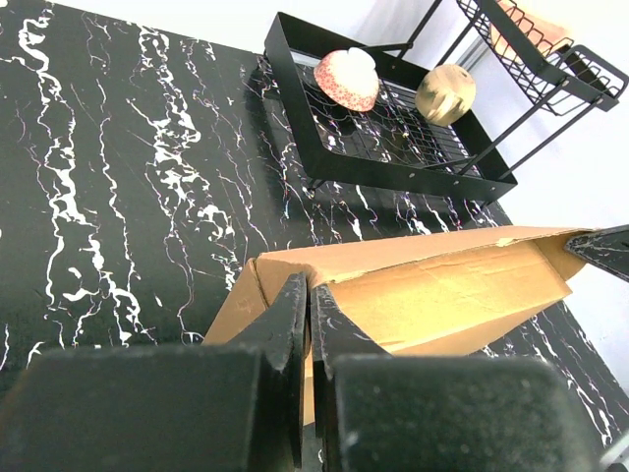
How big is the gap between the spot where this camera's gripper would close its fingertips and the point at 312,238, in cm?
30.8

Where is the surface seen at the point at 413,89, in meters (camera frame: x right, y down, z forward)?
(0.200, -0.308, 0.785)

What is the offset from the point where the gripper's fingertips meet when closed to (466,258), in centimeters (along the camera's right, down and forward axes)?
(10.5, -0.7, 11.2)

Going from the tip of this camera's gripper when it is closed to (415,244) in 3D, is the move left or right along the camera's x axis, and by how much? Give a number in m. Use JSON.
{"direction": "right", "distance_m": 0.053}

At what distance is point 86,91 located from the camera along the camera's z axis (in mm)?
417

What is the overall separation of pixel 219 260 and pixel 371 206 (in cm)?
24.8

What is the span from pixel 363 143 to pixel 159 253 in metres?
0.388

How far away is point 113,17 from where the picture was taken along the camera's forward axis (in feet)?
1.658

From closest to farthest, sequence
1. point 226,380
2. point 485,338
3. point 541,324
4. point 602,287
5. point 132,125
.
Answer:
point 226,380 → point 485,338 → point 132,125 → point 541,324 → point 602,287

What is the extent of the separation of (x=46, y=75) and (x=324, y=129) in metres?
0.355

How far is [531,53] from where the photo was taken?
1.416 ft

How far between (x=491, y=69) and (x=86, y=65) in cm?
75.1

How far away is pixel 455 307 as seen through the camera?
0.226 meters

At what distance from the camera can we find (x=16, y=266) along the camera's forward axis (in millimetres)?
293

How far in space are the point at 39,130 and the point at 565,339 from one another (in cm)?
74.3

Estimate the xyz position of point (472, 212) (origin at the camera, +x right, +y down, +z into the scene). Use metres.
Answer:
(0.274, -0.047, 0.669)

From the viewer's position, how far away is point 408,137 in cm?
70.9

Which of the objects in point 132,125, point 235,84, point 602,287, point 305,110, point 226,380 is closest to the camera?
point 226,380

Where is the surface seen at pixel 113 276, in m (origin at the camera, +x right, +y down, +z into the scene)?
(-0.172, 0.032, 0.324)

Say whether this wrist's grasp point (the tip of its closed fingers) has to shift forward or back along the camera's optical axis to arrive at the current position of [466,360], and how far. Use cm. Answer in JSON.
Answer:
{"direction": "back", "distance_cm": 11.5}

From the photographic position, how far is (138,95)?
449 mm

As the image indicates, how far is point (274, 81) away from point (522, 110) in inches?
19.64

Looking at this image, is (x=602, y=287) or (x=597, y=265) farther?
(x=602, y=287)

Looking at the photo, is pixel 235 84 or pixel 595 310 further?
pixel 595 310

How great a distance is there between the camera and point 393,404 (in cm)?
3.2

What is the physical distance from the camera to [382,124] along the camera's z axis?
690 mm
